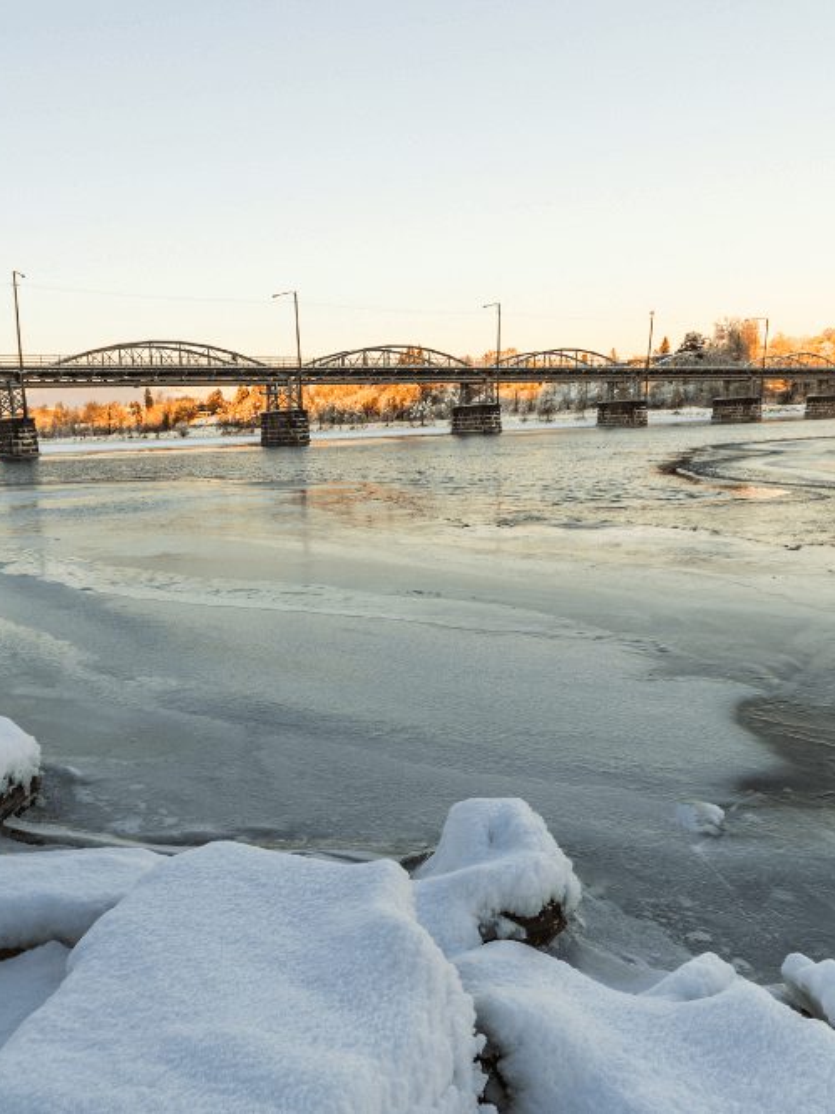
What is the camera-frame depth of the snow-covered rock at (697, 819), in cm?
422.7
